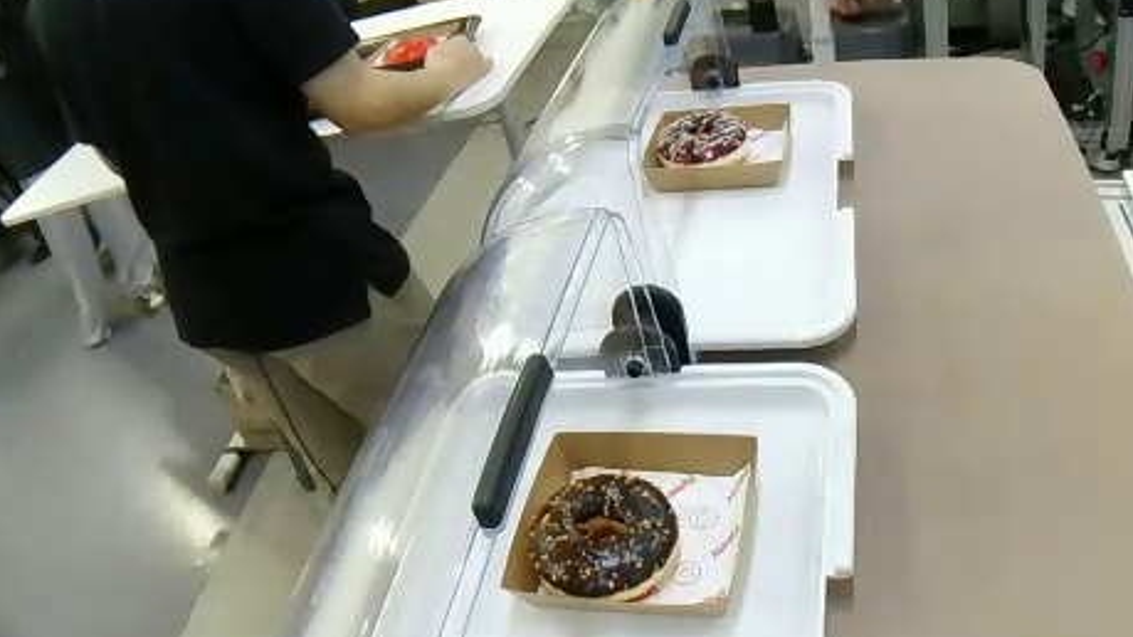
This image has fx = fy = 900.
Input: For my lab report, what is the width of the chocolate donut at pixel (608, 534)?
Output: 9.0cm
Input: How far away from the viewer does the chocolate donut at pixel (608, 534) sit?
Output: 55.0cm
